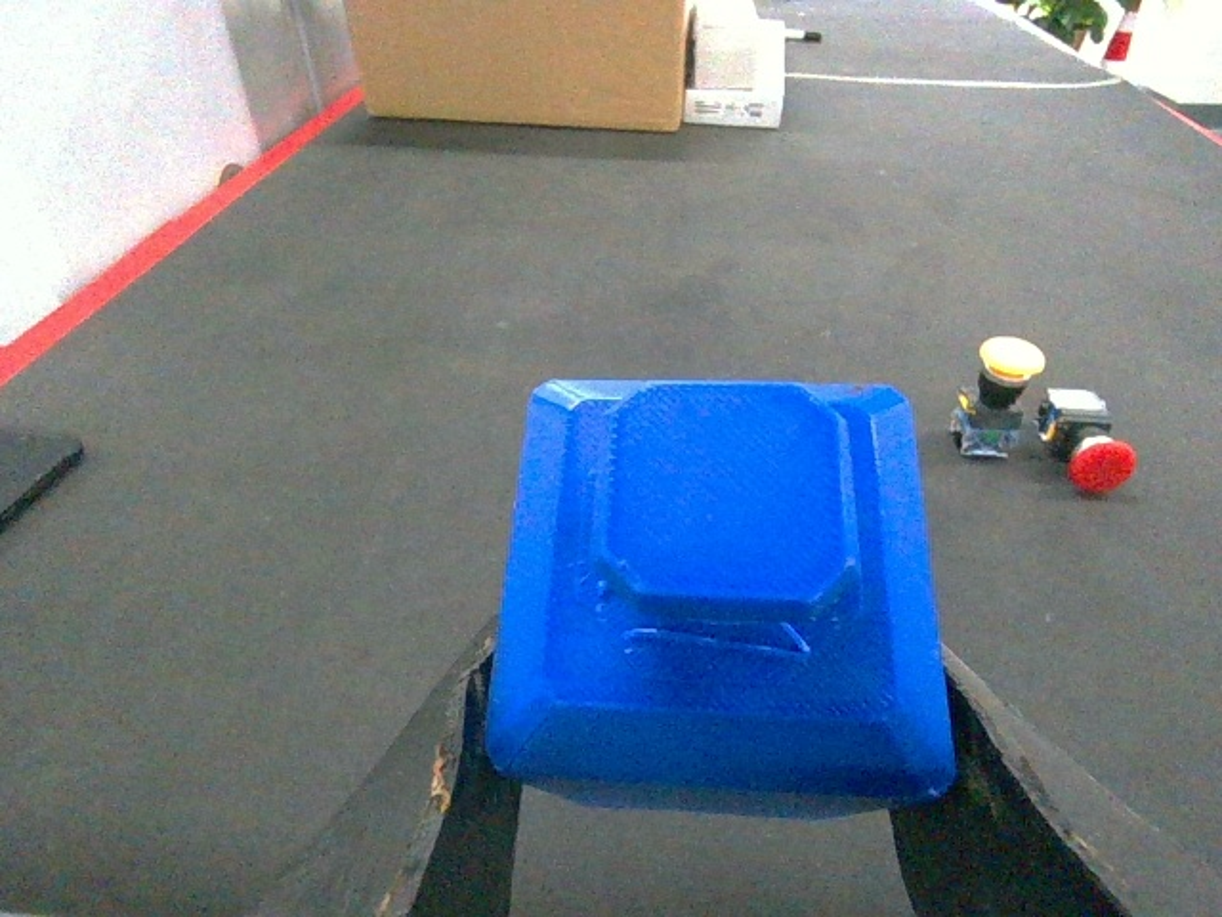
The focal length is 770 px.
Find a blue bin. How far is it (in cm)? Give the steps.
Position in the image: (718, 640)
Endpoints: (504, 596), (932, 601)
Apparent span = sqrt((932 - 504)^2 + (601 - 596)^2) = 428 px
Physical span ≈ 4.2 cm
Distance from the camera = focal length * physical span / apparent span = 770 * 4.2 / 428 = 7.6 cm
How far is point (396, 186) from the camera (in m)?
0.95
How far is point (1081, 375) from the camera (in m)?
0.63
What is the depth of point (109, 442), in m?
0.56
